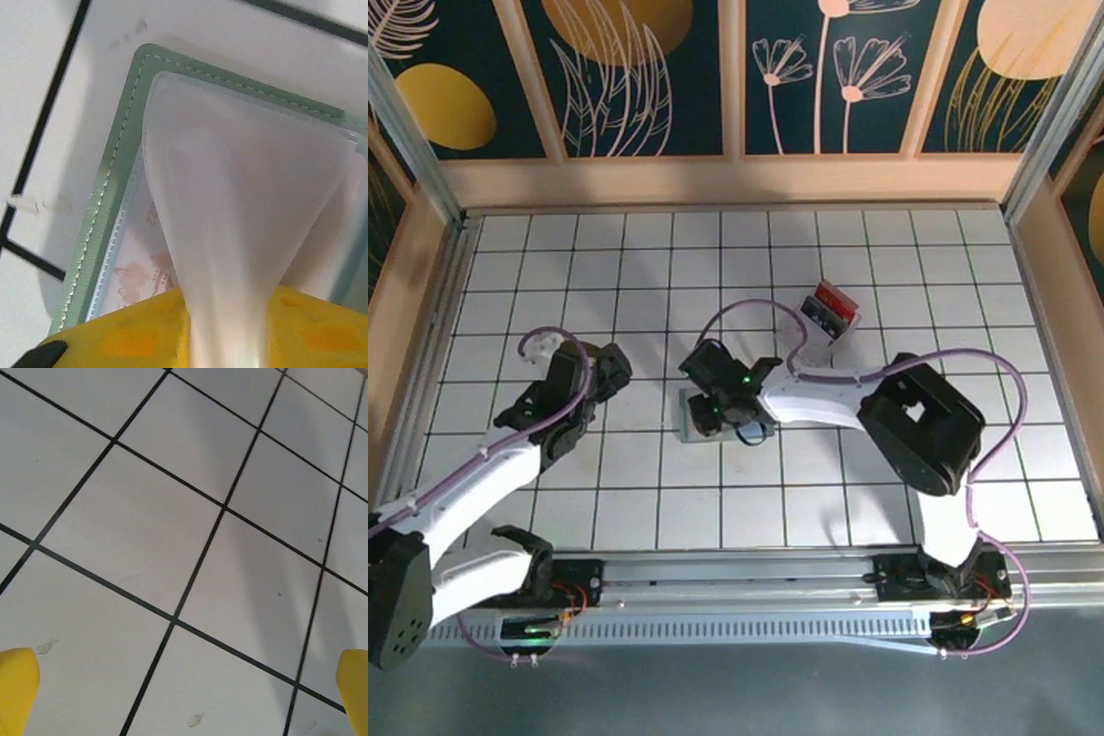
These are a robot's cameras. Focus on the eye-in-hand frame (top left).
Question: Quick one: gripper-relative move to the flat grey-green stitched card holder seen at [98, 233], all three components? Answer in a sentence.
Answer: Seen from the gripper's frame, the fingertips reach the flat grey-green stitched card holder seen at [98, 233] by moving 3.9 centimeters left, 0.8 centimeters up and 2.0 centimeters forward.

